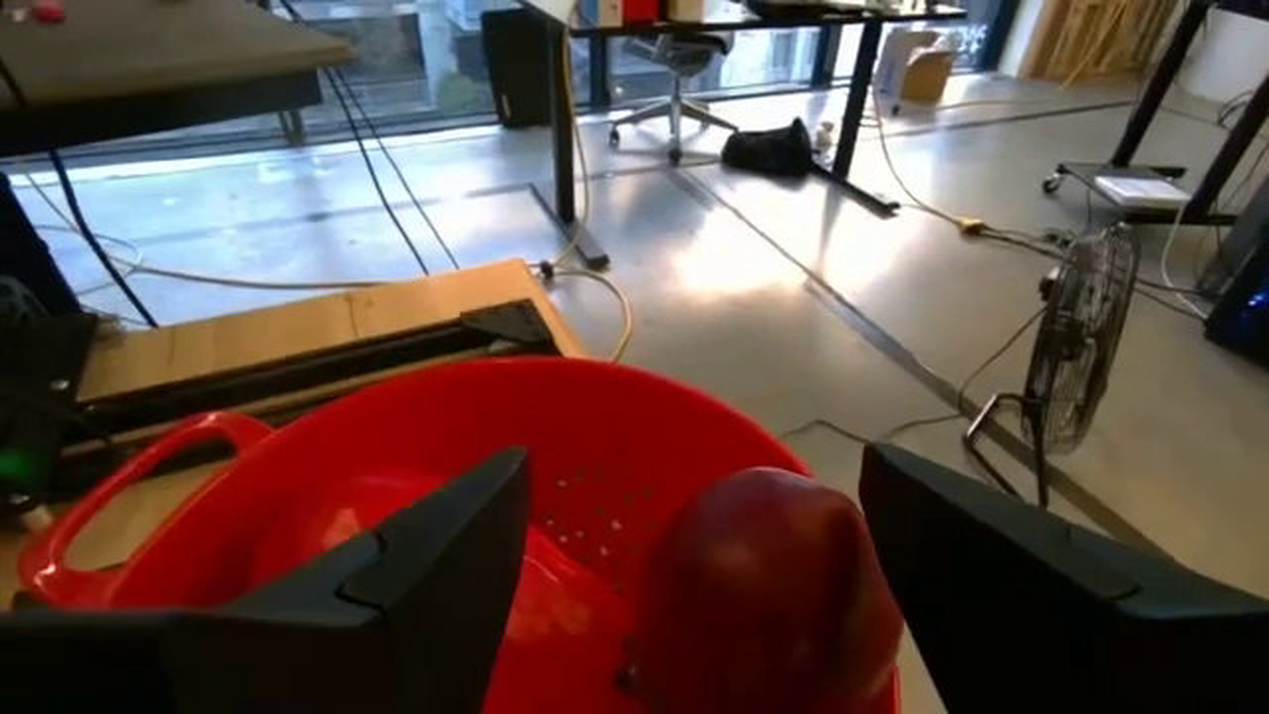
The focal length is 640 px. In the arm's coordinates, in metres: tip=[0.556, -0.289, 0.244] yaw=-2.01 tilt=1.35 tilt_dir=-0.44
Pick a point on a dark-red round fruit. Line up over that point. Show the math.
Dark-red round fruit: at (764, 576)
Going straight down, the gripper lands at: (705, 506)
Error right in the image ≈ 0.009 m
Error up in the image ≈ -0.015 m
Image right, in the arm's axes = (cos(yaw), sin(yaw)) = (cos(-2.01), sin(-2.01)) = (-0.425, -0.905)
Image up, in the arm's axes = (-sin(yaw), cos(yaw)) = (0.905, -0.425)
Move = error right × image right + error up × image up = 0.009 × (-0.425, -0.905) + (-0.015) × (0.905, -0.425) = (-0.017, -0.002) m
Target = tip + move = (0.556, -0.289) + (-0.017, -0.002) = (0.539, -0.291) m
Length of the move = √((-0.017)² + (-0.002)²) = 0.017 m
Lined up before moving (within 0.02 m)? 0.017 < 0.02, so yes
